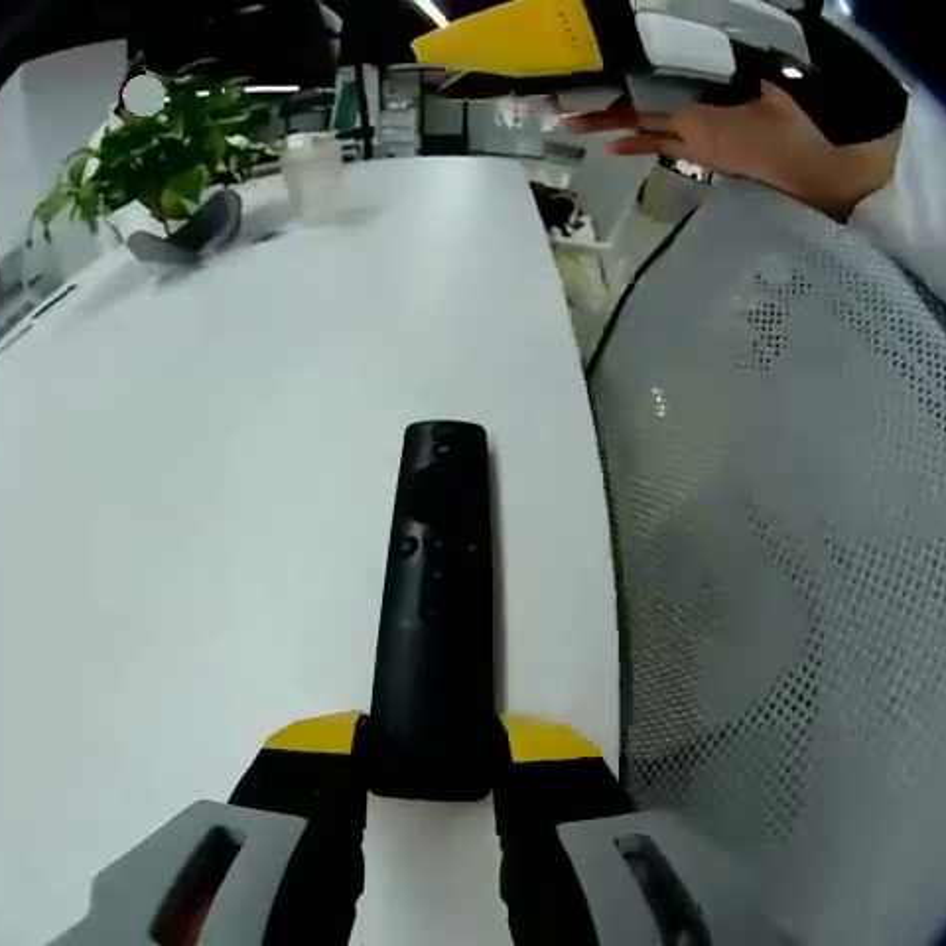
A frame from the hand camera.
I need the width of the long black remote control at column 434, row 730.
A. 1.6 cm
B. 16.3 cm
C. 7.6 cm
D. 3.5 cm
D.
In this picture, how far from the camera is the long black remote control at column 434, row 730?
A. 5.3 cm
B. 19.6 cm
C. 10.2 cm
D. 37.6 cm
C.
